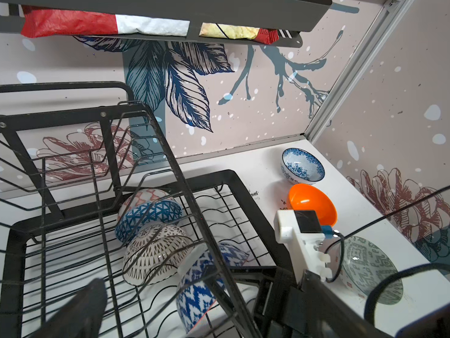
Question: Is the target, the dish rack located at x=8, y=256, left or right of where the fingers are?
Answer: Left, no doubt.

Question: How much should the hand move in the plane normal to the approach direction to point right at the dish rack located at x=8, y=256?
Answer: It's 10.9 inches left and 5.7 inches down in the gripper's frame.

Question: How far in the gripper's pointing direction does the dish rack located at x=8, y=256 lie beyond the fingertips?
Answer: Something like 5.7 inches.

